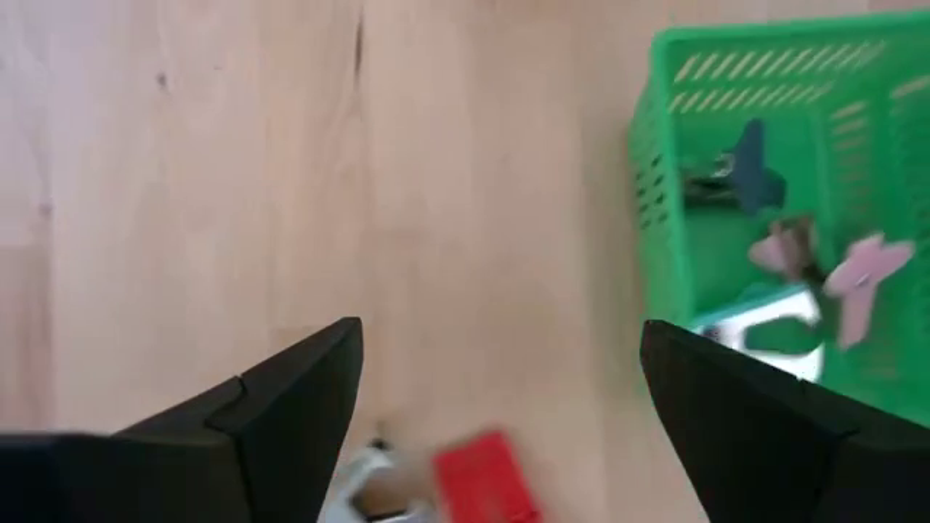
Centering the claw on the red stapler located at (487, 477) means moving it 0.0in to the left and 4.0in down.
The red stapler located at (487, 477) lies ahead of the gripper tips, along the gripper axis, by 2.4in.
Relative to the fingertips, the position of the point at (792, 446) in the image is lower.
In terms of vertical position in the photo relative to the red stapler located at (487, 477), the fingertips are further up.
